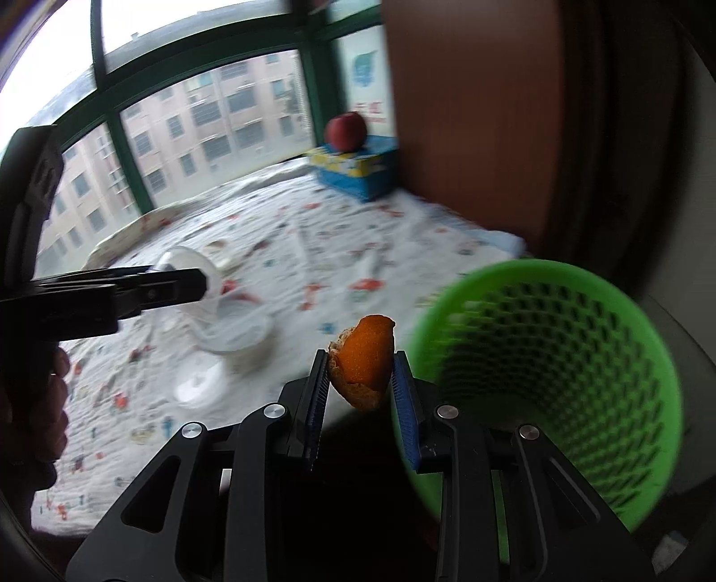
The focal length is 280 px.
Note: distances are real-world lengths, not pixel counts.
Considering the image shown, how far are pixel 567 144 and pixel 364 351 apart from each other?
312 millimetres

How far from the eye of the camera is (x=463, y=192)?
1.254ft

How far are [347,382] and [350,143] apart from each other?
0.491 metres

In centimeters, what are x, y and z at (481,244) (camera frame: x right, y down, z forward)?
(16.2, -5.9, 34.2)

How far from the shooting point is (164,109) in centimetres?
49.7

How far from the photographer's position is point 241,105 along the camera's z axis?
0.629 m

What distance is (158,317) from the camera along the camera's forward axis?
357mm

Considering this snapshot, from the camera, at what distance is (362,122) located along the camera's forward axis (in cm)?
47.0

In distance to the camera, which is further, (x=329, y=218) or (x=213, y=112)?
(x=213, y=112)

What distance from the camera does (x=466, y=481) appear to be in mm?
50

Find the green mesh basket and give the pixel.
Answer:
[551,358]

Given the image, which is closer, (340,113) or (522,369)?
(522,369)

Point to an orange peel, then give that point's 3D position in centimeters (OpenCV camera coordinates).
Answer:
(364, 360), at (0.2, 3.0, 11.5)

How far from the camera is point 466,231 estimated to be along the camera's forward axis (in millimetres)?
375

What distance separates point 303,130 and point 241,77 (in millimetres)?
284

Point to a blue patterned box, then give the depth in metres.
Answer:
(358, 168), 0.451 metres

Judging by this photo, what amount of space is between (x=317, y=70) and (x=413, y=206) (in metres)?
0.602

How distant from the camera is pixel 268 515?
41 mm

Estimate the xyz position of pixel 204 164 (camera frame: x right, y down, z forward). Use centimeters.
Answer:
(-46.4, -37.0, 66.8)

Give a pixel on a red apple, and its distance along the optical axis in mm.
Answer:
(346, 126), 464 mm

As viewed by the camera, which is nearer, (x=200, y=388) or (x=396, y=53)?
(x=200, y=388)
